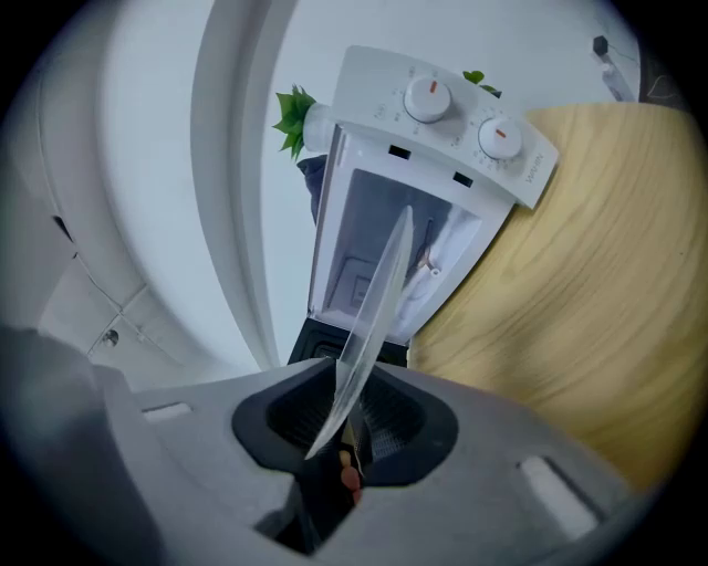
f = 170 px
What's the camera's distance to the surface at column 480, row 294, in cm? The surface at column 480, row 294 sits about 22.4 cm away.
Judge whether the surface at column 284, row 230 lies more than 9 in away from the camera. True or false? true
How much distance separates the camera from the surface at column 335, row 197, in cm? Maybe 20.1 cm.
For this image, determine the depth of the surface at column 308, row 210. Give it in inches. 20.8 in from the camera.
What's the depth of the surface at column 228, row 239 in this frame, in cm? About 56.9 cm.
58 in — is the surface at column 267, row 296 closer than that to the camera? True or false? true
